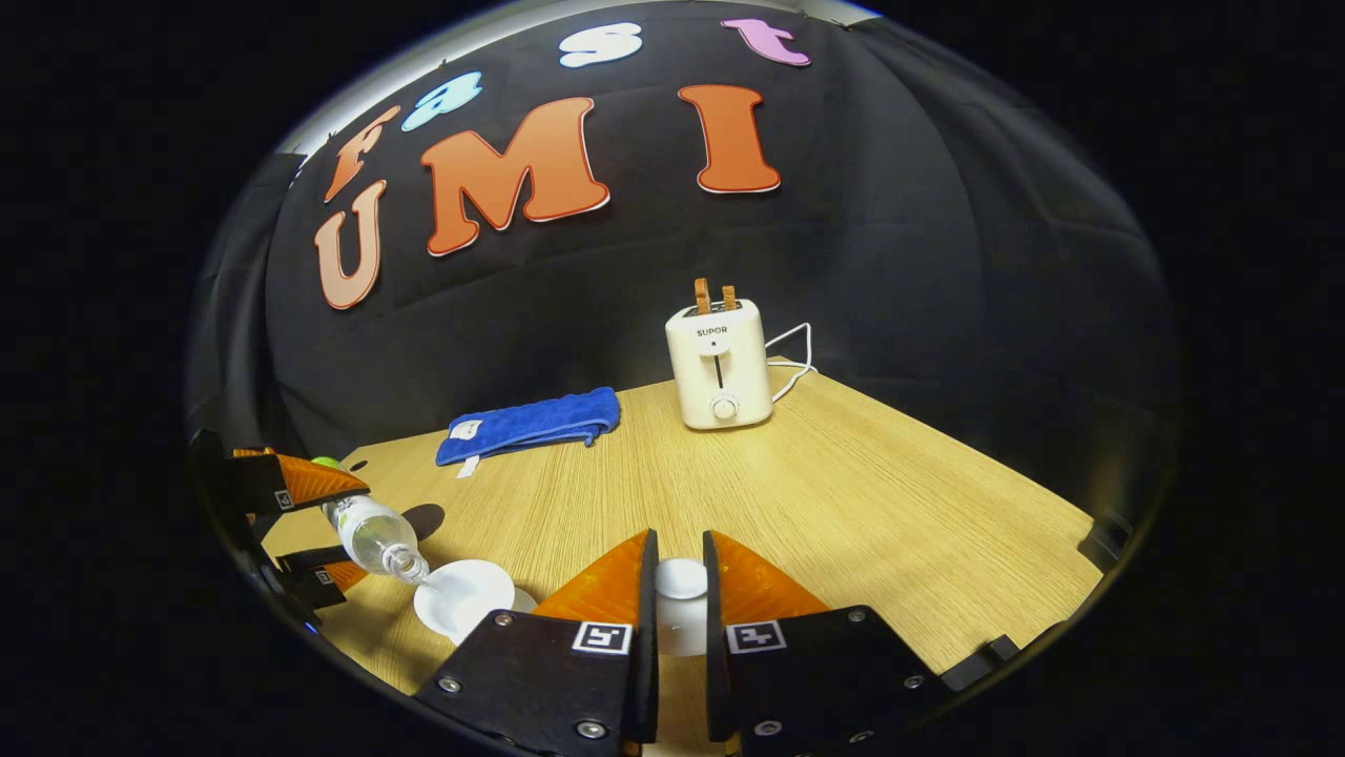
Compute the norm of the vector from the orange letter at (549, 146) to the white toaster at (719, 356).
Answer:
Roughly 54.9 cm.
